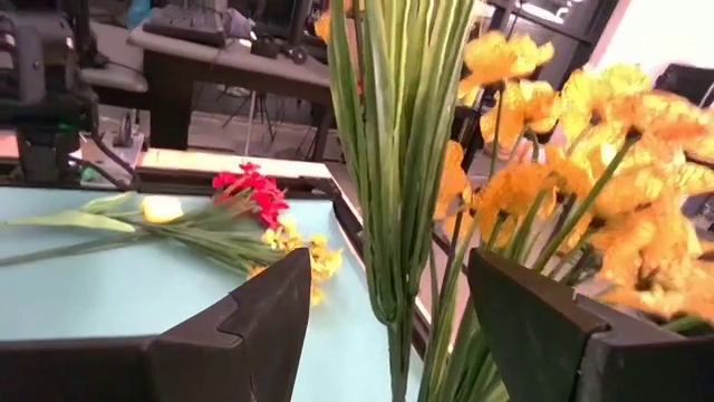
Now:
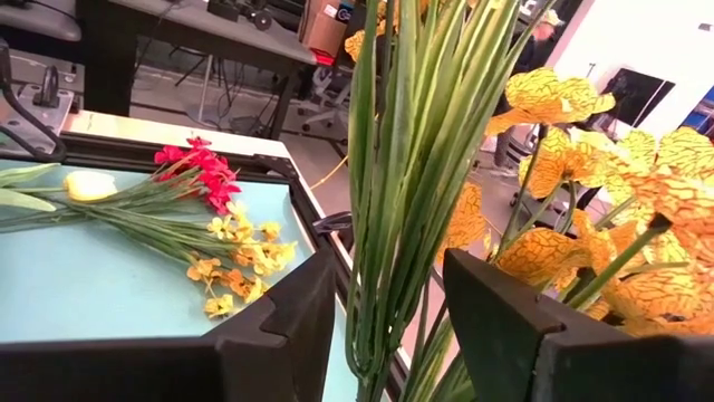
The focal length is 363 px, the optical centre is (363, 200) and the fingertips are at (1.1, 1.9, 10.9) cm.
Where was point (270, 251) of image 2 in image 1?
[319, 257]
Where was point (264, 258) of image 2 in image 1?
[314, 263]
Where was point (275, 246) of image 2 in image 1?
[323, 252]
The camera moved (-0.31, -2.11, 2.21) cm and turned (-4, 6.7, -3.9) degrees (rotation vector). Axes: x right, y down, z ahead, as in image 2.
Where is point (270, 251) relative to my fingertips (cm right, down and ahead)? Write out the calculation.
Same point in image 1: (319, 257)
Lens distortion: small
Corrected for the turn = (319, 257) rotated by (4, -6.7, 3.9) degrees = (273, 228)
Parallax in y = 228 - 251 = -23 px
Pixels from centre = 228 - 200 = 28 px
Depth = (focal length * move down - pixels from centre * move ahead) / parallax = (363 * (-2.11) - 28 * 2.21) / (-23) = (-765.93 - 61.88) / (-23) = -827.81 / (-23) = 36.0 cm
Right of the camera = (x - centre x) * depth / focal length = (270 - 363) * 36.0 / 363 = -9.2 cm
Down from the camera = (y - centre y) * depth / focal length = (251 - 200) * 36.0 / 363 = 5.1 cm
From the fingertips = (right, down, depth) - fingertips = (-9.2, 5.1, 36.0) - (1.1, 1.9, 10.9) = (-10.3, 3.2, 25.1) cm
Would closing now pinch that exact spot? no
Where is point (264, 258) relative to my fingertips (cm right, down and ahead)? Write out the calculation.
Same point in image 1: (314, 263)
Lens distortion: small
Corrected for the turn = (314, 263) rotated by (4, -6.7, 3.9) degrees = (267, 233)
Parallax in y = 233 - 258 = -25 px
Pixels from centre = 233 - 200 = 33 px
Depth = (focal length * move down - pixels from centre * move ahead) / parallax = (363 * (-2.11) - 33 * 2.21) / (-25) = (-765.93 - 72.93) / (-25) = -838.86 / (-25) = 33.6 cm
Right of the camera = (x - centre x) * depth / focal length = (264 - 363) * 33.6 / 363 = -9.2 cm
Down from the camera = (y - centre y) * depth / focal length = (258 - 200) * 33.6 / 363 = 5.4 cm
From the fingertips = (right, down, depth) - fingertips = (-9.2, 5.4, 33.6) - (1.1, 1.9, 10.9) = (-10.3, 3.5, 22.7) cm
Would closing now pinch that exact spot? no
